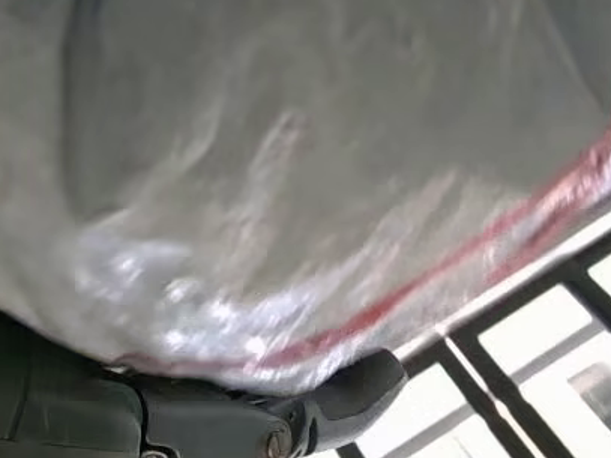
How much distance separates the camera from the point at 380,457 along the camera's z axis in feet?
8.832

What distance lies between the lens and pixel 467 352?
287.0cm

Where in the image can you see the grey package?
(242, 80)

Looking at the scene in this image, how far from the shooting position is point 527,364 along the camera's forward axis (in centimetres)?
280.6

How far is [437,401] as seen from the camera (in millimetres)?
2774

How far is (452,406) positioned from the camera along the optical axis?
2756mm

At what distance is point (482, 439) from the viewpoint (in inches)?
105.53

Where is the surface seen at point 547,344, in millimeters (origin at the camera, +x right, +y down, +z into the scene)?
(988, 474, 2832)

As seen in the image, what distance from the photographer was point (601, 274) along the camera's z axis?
9.573ft

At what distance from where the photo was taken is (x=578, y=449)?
2.593 meters
